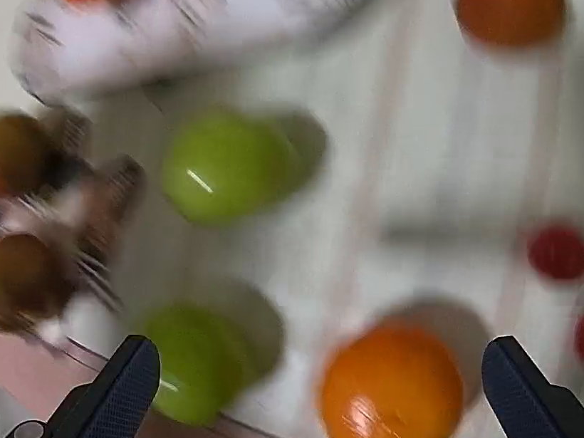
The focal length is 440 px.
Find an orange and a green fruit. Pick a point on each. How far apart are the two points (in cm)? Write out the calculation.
Orange: at (391, 400), depth: about 16.5 cm
Green fruit: at (228, 165), depth: about 19.1 cm
Gap in the image plane: about 11.8 cm
Depth gap = 19.1 - 16.5 = 2.6 cm
Straight-line distance = sqrt(gap in the image plane^2 + depth gap^2) = sqrt(11.8^2 + 2.6^2) = 12.1 cm
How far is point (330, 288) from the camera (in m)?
0.220
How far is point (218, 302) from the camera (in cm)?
23.6
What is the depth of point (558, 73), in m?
0.198
